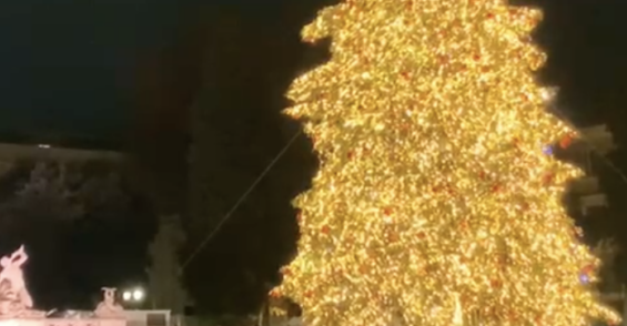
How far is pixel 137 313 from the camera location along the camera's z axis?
4341cm

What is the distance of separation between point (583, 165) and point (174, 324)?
18.1m

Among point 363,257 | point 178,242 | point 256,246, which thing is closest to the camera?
point 363,257

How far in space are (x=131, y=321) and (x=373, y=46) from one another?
22941mm

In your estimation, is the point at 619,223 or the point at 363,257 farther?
the point at 619,223

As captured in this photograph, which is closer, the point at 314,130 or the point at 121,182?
the point at 314,130

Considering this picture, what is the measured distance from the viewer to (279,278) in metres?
43.4

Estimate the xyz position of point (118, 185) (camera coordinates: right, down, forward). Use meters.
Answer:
(-8.96, 1.02, 57.65)

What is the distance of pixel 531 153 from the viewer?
22265 mm

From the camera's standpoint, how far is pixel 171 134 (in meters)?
50.4

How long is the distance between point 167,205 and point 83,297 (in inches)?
256

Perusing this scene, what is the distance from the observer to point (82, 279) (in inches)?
2180

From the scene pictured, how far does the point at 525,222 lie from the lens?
72.2 feet

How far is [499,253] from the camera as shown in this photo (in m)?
21.9

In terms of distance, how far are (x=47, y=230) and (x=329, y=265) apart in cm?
3591

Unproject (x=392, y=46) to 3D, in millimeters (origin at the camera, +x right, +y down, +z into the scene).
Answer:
(1430, -2126, 22311)

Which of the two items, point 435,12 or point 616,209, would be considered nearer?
point 435,12

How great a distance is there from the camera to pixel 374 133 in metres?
22.3

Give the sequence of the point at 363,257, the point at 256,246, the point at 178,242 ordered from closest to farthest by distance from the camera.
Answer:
the point at 363,257
the point at 256,246
the point at 178,242

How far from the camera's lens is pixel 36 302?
5341 centimetres

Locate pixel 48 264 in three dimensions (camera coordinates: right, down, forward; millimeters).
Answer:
(-11518, 4393, 54987)

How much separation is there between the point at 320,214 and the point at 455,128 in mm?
2919

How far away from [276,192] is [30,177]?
1938 centimetres
